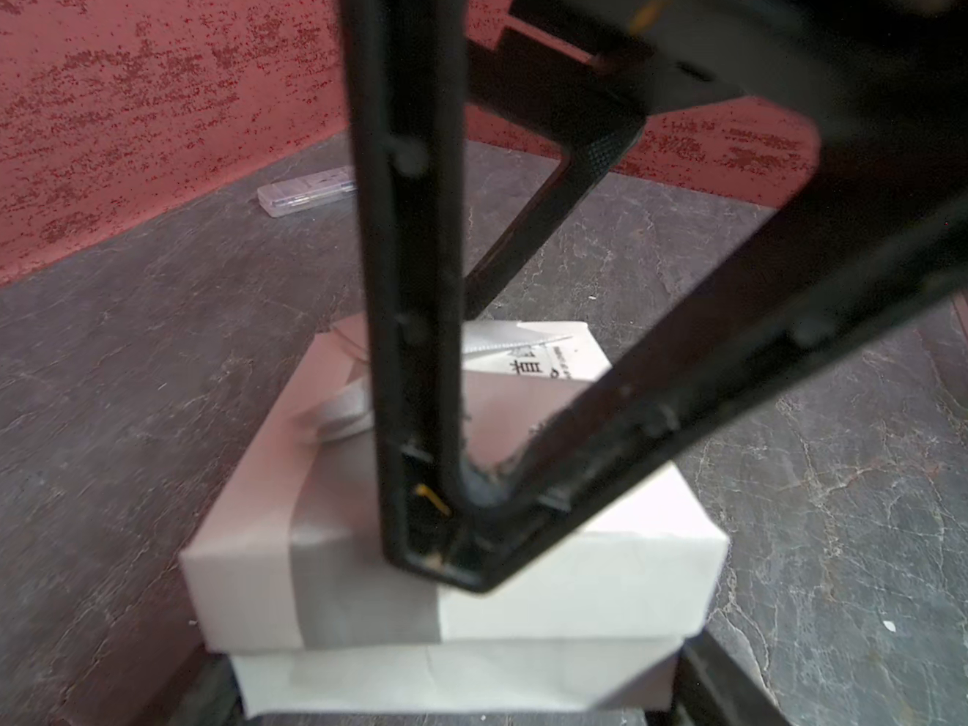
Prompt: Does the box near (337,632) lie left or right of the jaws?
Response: Left

